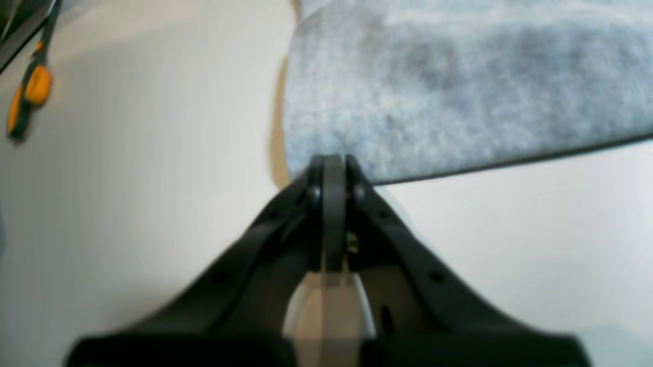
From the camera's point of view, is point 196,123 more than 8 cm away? Yep
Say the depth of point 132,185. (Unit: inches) 7.4 in
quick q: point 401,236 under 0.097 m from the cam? Yep
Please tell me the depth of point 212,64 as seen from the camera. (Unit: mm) 180 mm
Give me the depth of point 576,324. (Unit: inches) 3.4 in
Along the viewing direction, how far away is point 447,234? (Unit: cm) 10.8 cm
